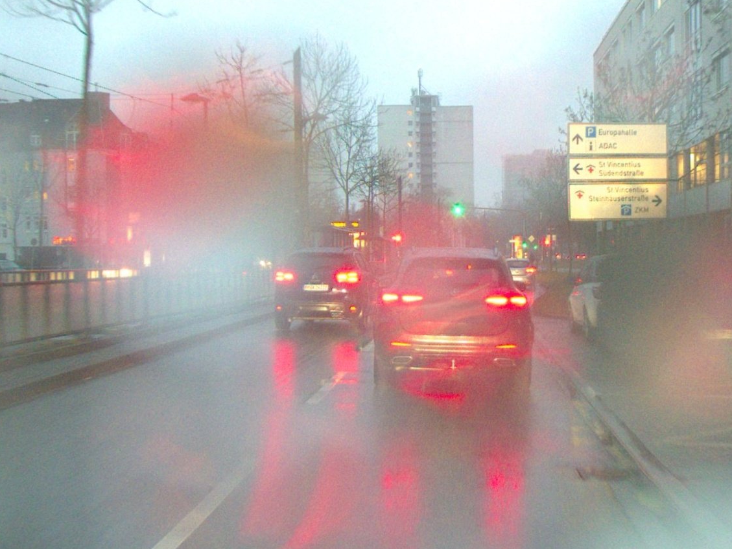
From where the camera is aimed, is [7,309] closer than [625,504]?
Yes

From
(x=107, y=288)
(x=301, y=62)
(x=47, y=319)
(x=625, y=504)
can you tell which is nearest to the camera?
(x=47, y=319)

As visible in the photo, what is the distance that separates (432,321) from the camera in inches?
445

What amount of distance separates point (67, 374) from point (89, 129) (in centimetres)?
553

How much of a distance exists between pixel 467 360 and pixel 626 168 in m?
18.0

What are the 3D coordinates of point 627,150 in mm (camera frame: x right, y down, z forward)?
(7064, -3187, 27800)

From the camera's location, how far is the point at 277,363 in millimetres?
20455

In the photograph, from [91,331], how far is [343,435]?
18.9 feet

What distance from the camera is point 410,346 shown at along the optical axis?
1128 cm

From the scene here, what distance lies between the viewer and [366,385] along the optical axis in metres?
11.2

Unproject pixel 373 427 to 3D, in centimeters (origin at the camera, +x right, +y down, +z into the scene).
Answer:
(8, 155, 1121)

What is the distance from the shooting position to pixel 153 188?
56.5 metres

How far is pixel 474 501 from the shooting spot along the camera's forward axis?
436 inches

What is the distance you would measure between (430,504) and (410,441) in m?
0.66

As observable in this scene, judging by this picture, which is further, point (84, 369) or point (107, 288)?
point (107, 288)

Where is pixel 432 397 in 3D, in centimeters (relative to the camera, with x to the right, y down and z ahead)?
(71, 127, 1129)

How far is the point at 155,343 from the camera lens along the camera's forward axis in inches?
673

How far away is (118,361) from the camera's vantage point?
1450 centimetres

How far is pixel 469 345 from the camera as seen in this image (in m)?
11.3

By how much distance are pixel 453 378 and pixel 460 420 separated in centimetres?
43

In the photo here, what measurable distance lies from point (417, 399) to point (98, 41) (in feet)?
28.4

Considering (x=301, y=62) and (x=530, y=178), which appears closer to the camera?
(x=530, y=178)

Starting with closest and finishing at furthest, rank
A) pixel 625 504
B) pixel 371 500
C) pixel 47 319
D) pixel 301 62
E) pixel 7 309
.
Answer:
pixel 371 500 → pixel 7 309 → pixel 47 319 → pixel 625 504 → pixel 301 62
